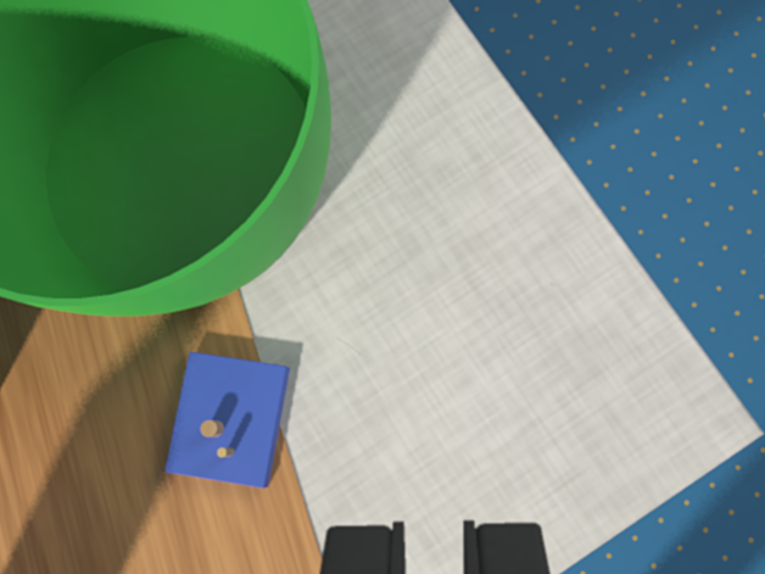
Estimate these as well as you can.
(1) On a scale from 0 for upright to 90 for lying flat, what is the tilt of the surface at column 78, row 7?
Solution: 13 degrees.
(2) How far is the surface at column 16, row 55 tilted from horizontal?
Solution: 77 degrees.
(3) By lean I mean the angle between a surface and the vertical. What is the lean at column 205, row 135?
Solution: 90 degrees.
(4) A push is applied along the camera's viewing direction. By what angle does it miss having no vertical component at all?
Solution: 78 degrees.
